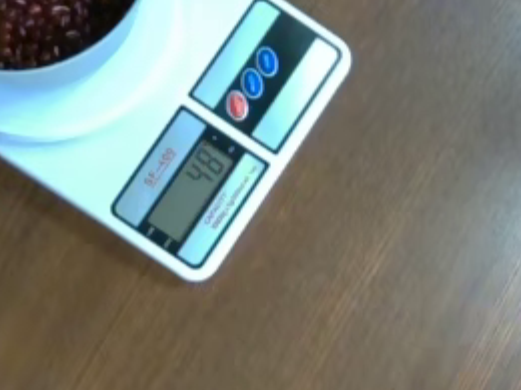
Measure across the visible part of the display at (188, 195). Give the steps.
Actual span ≈ 5.1 cm
Edges: (164, 231), (219, 150)
Span in the image = √((219 − 164)² + (231 − 150)²) = 98 px
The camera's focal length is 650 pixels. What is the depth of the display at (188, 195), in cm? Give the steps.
Distance from the camera = focal length × actual span / span in the image = 650 × 5.1 / 98 = 33.8 cm
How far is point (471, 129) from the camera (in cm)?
35.3
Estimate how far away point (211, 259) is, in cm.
33.4
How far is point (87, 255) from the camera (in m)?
0.353
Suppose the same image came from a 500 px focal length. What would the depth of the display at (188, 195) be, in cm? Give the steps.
Distance from the camera = focal length × actual span / span in the image = 500 × 5.1 / 98 = 26.0 cm
